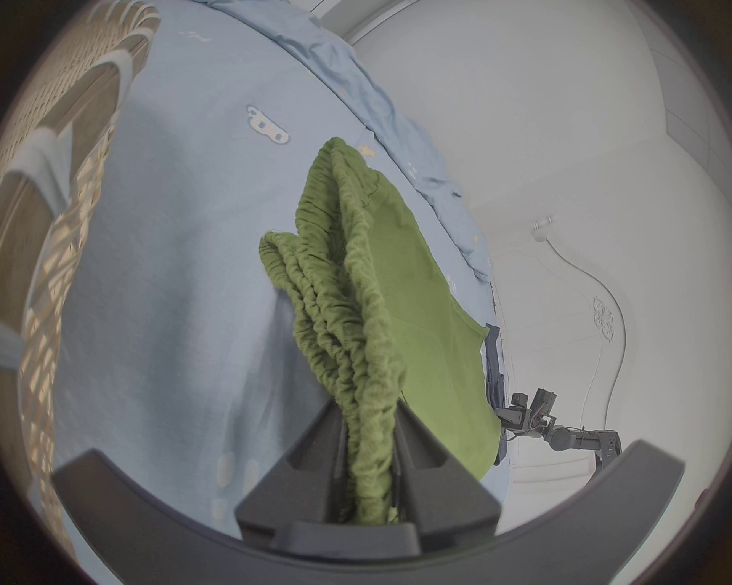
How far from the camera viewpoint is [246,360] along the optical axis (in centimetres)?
8.3

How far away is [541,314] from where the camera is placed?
799 mm

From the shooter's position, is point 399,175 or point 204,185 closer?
point 204,185

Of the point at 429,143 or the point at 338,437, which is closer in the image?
the point at 338,437

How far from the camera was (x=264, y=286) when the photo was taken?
0.333 ft

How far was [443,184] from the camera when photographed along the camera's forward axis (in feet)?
1.663

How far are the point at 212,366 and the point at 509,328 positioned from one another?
117.7 centimetres

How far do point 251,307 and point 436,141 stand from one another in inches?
62.26

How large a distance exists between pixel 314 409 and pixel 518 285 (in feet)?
4.050

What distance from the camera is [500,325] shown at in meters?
0.938

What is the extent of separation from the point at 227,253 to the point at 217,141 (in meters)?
0.090

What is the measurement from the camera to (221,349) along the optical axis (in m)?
0.075

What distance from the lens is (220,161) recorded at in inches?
3.77

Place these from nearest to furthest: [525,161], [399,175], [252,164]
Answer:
[252,164] → [399,175] → [525,161]

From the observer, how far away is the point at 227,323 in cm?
8.1

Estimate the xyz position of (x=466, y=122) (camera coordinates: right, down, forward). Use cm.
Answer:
(67.5, -114.1, 97.6)

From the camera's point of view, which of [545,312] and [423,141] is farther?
[545,312]

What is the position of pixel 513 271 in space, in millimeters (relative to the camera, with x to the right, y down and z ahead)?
(873, -126, 1000)

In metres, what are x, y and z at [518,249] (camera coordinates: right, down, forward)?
(0.947, -0.271, 1.029)

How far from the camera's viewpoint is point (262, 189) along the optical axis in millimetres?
117

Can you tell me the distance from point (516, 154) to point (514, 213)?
1.519 ft

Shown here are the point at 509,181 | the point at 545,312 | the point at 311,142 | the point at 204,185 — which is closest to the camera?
the point at 204,185

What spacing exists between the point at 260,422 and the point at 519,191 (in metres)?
1.991
